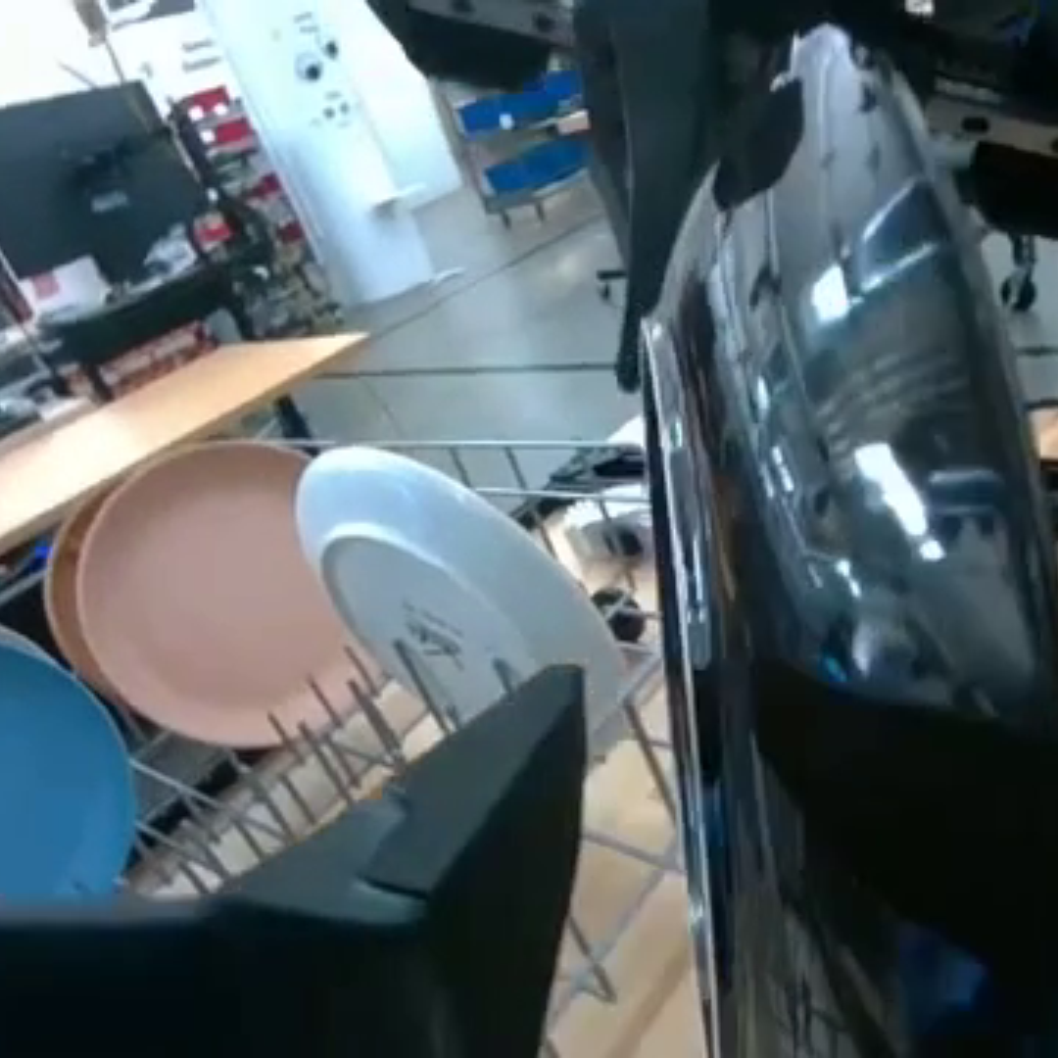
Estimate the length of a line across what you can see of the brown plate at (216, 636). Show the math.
Actual size ≈ 18.5 cm
Edge pixels: (170, 452), (240, 744)
Size in the image = √((240 - 170)² + (744 - 452)²) = 300 px
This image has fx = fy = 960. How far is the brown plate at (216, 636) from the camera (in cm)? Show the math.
Distance = focal length · actual size / size in the image = 960 · 18.5 / 300 = 59.2 cm
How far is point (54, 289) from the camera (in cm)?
268.2
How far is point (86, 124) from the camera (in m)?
2.632
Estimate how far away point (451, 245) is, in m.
5.387
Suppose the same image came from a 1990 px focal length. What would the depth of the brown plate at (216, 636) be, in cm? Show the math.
Distance = focal length · actual size / size in the image = 1990 · 18.5 / 300 = 122.7 cm
